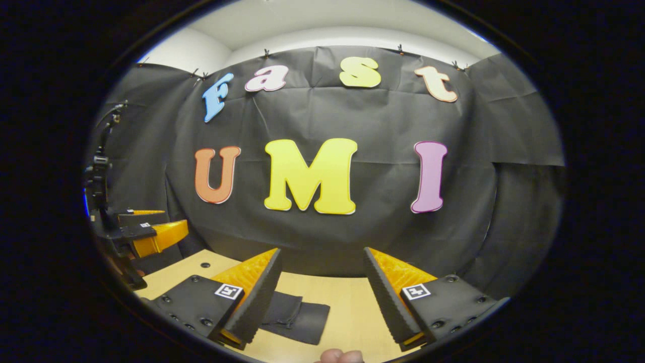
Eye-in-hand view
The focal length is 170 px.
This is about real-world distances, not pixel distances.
dist the spot at pixel (305, 121) to the spot at pixel (218, 184): 50cm
depth reading for the spot at pixel (250, 210): 61cm
camera-to-spot at pixel (218, 184) distance: 62cm
the spot at pixel (196, 199) depth: 64cm
depth to the spot at pixel (337, 197): 57cm
